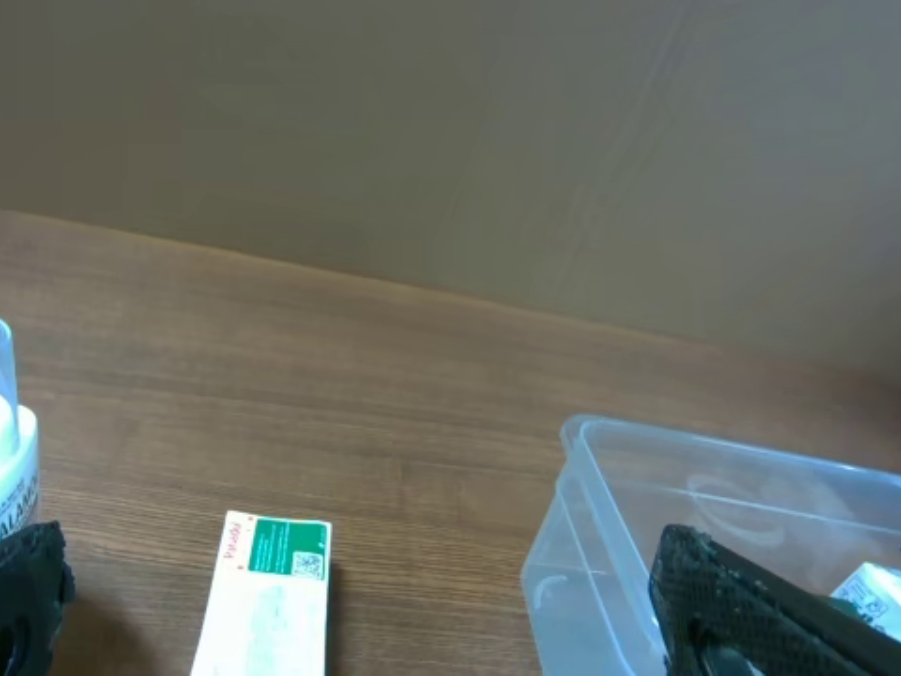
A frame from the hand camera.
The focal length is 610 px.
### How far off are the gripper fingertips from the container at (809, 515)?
0.329 m.

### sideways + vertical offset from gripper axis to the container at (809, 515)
Right 0.235 m; down 0.151 m.

